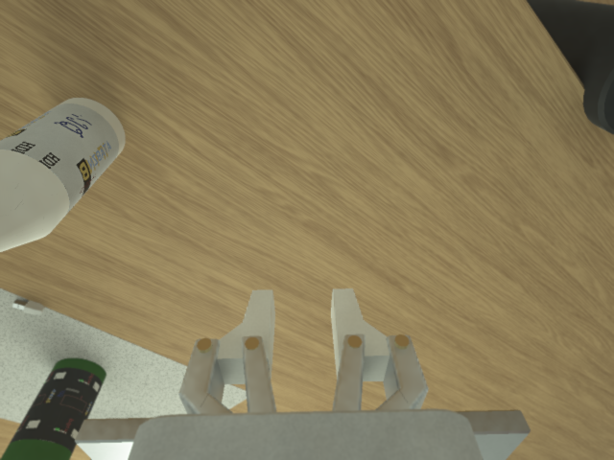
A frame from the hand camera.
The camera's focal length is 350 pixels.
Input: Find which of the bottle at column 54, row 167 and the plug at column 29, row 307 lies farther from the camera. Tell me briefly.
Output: It's the plug.
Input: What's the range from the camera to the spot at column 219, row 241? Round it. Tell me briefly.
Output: Roughly 0.38 meters from the viewpoint.
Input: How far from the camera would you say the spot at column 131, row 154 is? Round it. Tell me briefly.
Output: Maybe 0.31 meters.
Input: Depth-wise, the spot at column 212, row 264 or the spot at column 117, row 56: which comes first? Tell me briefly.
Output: the spot at column 117, row 56
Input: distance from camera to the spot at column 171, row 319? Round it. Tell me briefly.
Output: Roughly 0.45 meters.
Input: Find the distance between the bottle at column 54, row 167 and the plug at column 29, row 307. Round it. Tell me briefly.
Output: I'd say 0.29 meters.
